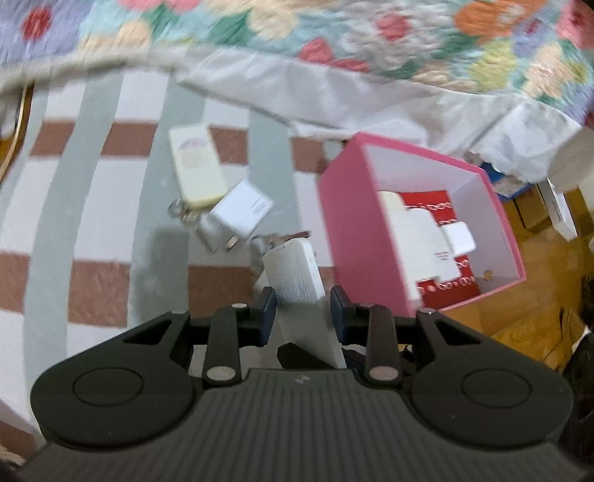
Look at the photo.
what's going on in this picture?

a black gripper is holding a white rectangular object over a striped cloth, next to an open pink box with white items inside.

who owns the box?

i can't tell who owns it from the photo.

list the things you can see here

gripper, pink box, white blocks, cream rectangular item, striped cloth, floral fabric

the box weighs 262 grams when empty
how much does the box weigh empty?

262 grams

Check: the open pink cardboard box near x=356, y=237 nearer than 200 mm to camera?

No

